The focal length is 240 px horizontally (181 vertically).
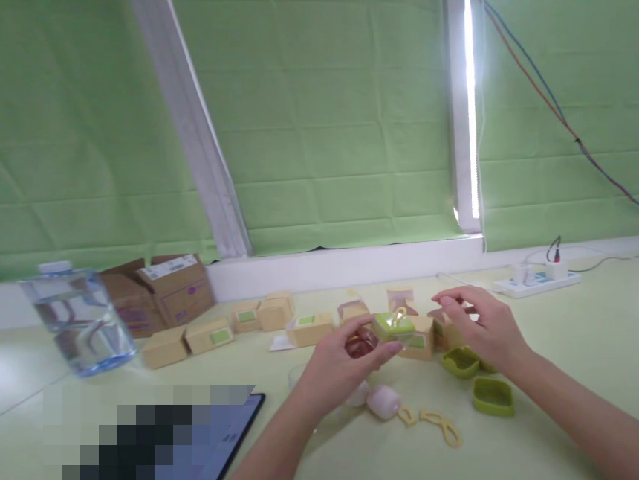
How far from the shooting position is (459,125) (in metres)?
0.672

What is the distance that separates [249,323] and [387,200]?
0.595 metres

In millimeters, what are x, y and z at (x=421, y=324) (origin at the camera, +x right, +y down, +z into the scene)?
(161, 179, 359)

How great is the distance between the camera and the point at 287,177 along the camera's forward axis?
2.702ft

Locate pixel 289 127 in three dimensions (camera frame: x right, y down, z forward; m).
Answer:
(-0.081, -0.444, 0.771)

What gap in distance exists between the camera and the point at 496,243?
0.649m

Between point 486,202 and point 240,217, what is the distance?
78.9 centimetres

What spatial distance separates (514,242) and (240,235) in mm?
870

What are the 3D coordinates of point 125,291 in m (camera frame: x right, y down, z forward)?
(-0.390, 0.145, 0.625)

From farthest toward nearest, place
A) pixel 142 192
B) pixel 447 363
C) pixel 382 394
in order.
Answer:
pixel 142 192 → pixel 447 363 → pixel 382 394

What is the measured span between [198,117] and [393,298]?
80.4 centimetres

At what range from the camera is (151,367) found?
0.514 metres

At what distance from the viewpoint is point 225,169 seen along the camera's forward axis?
2.673 feet

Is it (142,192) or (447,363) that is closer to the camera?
(447,363)

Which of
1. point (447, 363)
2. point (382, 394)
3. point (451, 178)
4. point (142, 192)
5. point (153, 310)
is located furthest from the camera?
point (142, 192)

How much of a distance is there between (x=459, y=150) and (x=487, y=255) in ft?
1.498

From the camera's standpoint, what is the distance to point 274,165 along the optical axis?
823 mm

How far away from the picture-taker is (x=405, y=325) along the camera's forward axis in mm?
274

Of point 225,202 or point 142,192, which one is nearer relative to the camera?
point 225,202

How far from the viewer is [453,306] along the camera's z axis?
0.251 meters

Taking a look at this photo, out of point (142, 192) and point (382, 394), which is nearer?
point (382, 394)

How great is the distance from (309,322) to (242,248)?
46.9 centimetres

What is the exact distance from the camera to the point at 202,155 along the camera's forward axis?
0.783m
